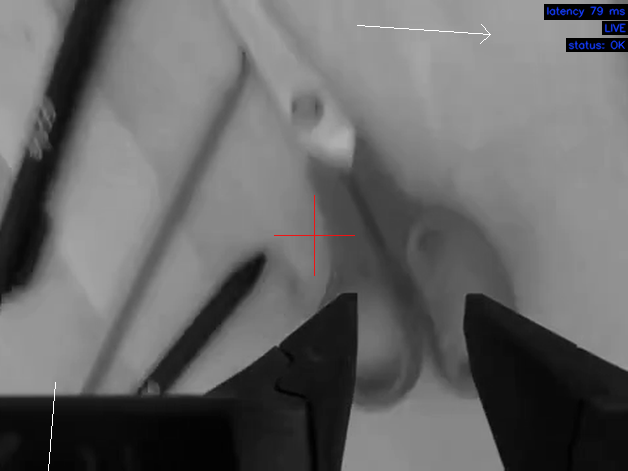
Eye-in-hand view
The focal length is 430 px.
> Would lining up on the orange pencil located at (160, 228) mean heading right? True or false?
false
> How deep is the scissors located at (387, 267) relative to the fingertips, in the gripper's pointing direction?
approx. 3.7 cm
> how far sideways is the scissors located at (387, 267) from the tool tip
0.4 cm left
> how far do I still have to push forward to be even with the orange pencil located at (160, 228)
approx. 4.5 cm
